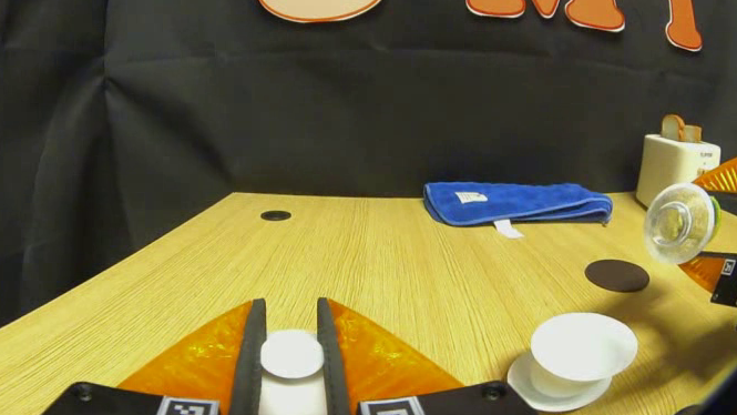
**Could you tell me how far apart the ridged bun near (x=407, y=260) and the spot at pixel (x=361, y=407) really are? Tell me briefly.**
I don't see the ridged bun anywhere in the frame.

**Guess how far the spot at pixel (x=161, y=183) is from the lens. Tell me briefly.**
The depth is 677 millimetres.

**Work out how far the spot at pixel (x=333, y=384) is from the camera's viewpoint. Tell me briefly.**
Depth: 94 millimetres.

